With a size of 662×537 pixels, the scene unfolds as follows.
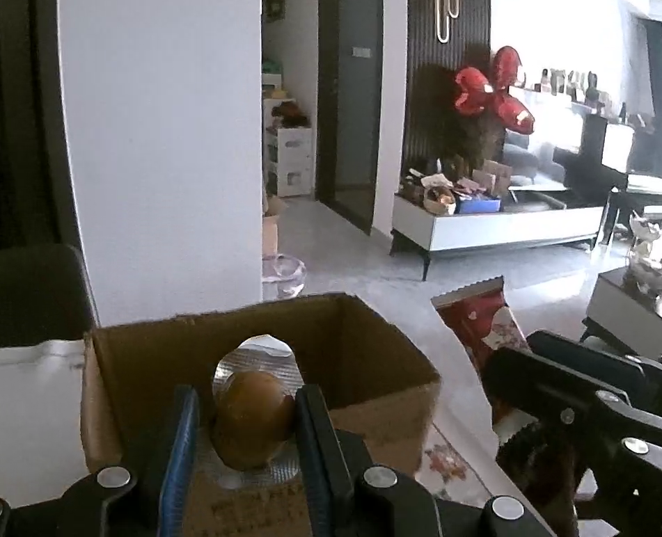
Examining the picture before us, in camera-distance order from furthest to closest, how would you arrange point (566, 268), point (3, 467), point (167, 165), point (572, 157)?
point (572, 157), point (566, 268), point (167, 165), point (3, 467)

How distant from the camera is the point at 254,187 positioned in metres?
1.35

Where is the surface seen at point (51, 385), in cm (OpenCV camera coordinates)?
(-33.2, 14.1, 42.2)

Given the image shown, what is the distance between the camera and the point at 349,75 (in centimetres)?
299.6

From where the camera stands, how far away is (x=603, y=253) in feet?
10.55

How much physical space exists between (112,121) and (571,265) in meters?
3.08

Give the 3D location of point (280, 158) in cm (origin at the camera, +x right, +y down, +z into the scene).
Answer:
(-39.4, -90.7, 344.8)

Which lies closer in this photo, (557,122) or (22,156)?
(22,156)

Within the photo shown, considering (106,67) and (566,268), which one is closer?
(106,67)

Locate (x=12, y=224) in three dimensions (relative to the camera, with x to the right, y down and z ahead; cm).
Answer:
(-107.3, -16.9, 116.2)

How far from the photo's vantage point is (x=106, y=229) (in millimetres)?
1169

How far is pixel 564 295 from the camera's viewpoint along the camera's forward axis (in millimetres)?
2446

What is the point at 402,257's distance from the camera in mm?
2661

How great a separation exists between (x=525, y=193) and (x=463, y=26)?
1.23 m

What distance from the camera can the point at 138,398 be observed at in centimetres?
33.2

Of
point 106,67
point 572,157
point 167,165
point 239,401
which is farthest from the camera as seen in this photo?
point 572,157

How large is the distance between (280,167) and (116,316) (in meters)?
2.42

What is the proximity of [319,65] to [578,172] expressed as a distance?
2.33 metres

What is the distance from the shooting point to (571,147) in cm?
305.7

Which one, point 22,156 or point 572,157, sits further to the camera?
point 572,157

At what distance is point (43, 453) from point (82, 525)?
15.37 inches

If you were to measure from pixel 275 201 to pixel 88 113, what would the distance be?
1.11 metres

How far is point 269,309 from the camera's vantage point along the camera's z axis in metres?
0.36
